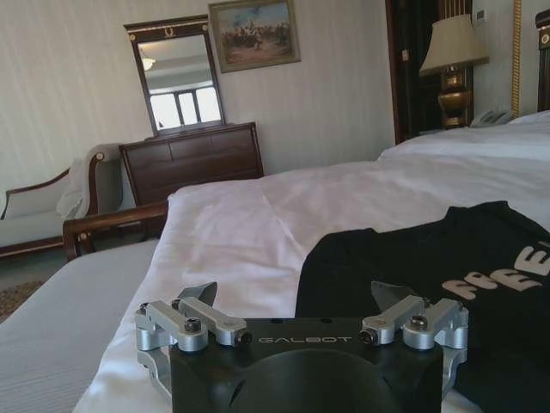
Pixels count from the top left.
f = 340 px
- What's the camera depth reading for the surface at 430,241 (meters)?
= 0.56
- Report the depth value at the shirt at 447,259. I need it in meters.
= 0.50
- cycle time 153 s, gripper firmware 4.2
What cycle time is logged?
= The logged cycle time is 153 s.
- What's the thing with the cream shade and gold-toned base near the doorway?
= It's a table lamp.
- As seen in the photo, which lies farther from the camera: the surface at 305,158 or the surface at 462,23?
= surface at 305,158
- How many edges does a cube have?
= A cube has 12 edges.
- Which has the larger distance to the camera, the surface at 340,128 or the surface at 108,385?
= surface at 340,128
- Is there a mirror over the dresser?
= Yes, there is.
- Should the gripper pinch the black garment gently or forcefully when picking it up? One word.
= Gently
